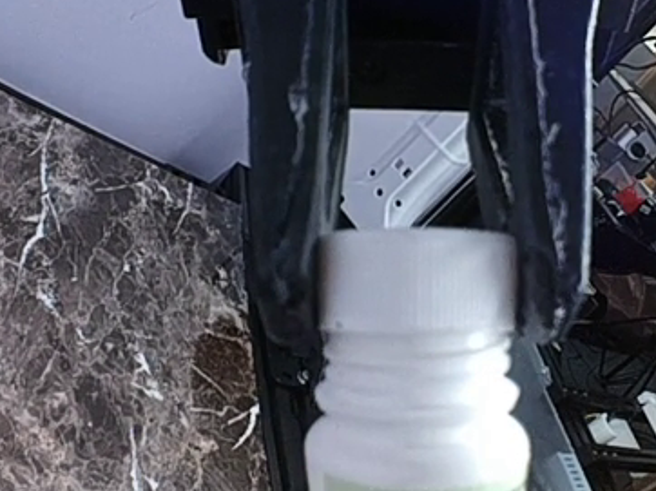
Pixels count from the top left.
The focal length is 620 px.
Estimate the white cap's real width, not how big it looks in the image.

1.1 centimetres.

How long is the white cap in actual size?

2.2 centimetres.

Camera distance of the bottle?

6.4 centimetres.

Depth reading at the white cap?

6.8 centimetres.

